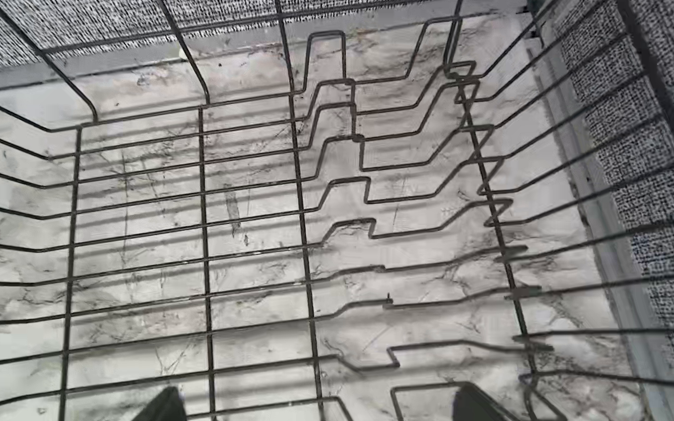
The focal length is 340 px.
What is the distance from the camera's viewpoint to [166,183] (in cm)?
29.2

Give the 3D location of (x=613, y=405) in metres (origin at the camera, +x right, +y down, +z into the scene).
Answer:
(0.199, 0.133, 0.253)

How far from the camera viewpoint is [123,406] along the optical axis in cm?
24.4

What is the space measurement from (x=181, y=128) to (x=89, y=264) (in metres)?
0.137

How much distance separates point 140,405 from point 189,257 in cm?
11.0

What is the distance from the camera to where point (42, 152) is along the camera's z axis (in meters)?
0.298

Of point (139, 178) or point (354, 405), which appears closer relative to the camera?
point (354, 405)

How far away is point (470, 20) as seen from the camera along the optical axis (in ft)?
1.117

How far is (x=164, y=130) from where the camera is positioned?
30.6 cm

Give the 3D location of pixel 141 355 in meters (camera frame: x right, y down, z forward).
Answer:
(-0.156, 0.108, 0.253)

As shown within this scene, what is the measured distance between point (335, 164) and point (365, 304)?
0.116m

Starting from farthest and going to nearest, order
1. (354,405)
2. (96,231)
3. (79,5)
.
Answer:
(79,5)
(96,231)
(354,405)

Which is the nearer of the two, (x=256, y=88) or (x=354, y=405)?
(x=354, y=405)

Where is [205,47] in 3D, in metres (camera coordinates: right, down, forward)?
(-0.138, -0.159, 0.342)

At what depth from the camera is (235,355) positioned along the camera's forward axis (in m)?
0.255

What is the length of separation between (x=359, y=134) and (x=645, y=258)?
11.06 inches

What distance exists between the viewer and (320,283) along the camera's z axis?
0.889 feet

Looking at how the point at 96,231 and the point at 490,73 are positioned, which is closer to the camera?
the point at 96,231

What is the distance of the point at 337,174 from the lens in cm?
29.6

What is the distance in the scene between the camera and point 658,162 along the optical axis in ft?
0.983

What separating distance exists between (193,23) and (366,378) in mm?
360

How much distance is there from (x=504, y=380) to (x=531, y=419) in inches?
1.14

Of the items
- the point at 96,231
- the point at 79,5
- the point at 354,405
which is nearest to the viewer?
the point at 354,405
